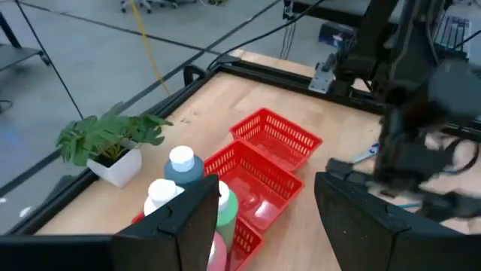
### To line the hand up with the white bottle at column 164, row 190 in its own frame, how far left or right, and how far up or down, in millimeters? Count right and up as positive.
(-89, -77)

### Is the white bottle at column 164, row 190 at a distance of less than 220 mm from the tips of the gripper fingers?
Yes

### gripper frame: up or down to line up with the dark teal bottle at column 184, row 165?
down

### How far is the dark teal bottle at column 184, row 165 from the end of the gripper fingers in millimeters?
193

